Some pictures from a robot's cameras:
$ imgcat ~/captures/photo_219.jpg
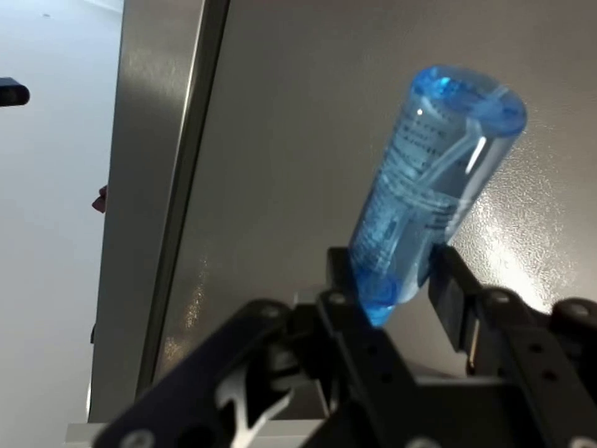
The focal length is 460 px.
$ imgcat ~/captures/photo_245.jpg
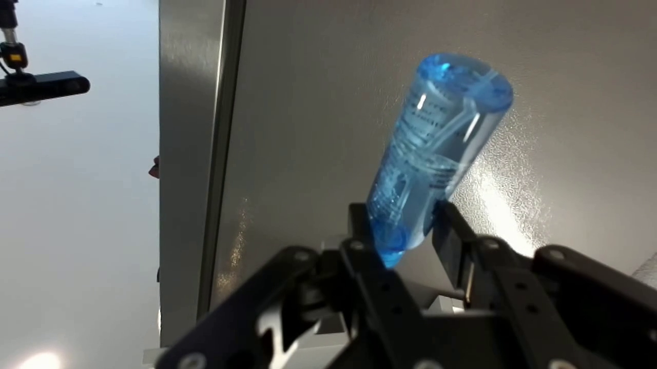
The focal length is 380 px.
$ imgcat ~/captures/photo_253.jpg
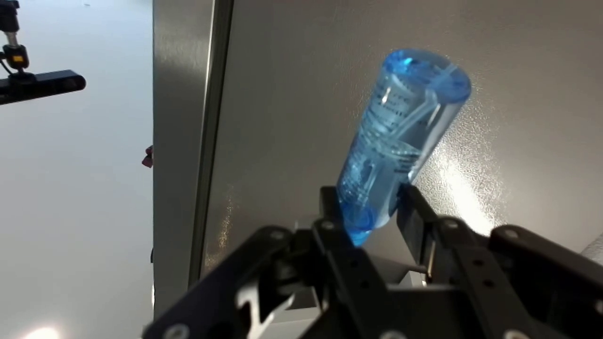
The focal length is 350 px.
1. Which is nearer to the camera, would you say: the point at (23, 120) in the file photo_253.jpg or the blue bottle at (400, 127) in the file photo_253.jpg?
the blue bottle at (400, 127) in the file photo_253.jpg
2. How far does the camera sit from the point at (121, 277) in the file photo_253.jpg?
about 187.2 cm
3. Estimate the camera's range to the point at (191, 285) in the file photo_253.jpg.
about 62.4 cm
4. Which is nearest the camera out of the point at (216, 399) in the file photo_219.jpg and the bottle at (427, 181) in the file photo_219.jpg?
the point at (216, 399) in the file photo_219.jpg
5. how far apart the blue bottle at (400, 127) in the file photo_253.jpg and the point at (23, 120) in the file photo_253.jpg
about 287.6 cm
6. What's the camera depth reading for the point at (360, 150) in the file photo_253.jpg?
about 14.9 cm
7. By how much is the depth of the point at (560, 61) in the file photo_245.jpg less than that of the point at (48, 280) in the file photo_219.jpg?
167.4 cm
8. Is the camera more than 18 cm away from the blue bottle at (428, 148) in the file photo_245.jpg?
no
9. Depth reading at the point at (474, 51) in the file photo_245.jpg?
about 38.0 cm
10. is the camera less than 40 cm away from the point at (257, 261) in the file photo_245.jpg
no
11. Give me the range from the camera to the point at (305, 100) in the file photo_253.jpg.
about 42.6 cm
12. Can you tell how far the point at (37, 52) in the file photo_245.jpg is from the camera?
about 269.1 cm
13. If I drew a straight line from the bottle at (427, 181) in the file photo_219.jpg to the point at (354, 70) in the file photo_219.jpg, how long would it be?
about 27.9 cm
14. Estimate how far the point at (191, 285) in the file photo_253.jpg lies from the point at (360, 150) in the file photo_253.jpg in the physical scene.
about 56.9 cm
